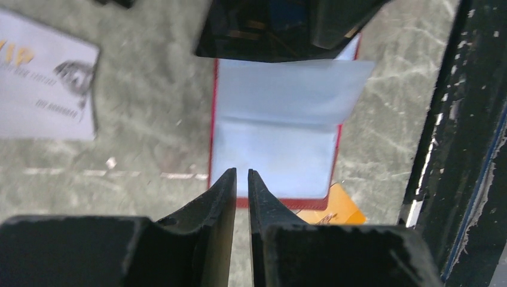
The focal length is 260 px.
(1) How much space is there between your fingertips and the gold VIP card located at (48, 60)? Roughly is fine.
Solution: 15 centimeters.
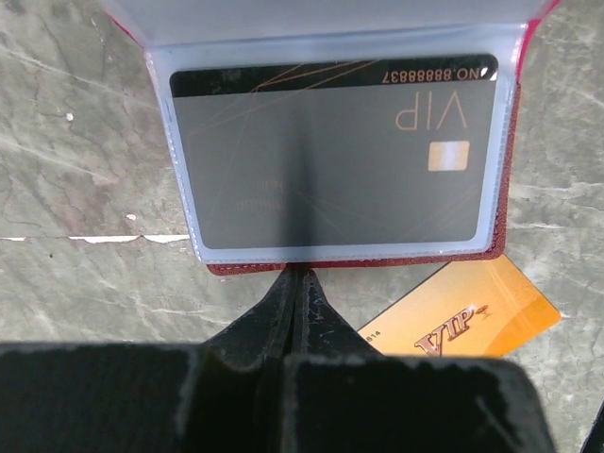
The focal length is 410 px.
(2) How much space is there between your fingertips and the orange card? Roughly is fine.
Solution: 7 centimeters.
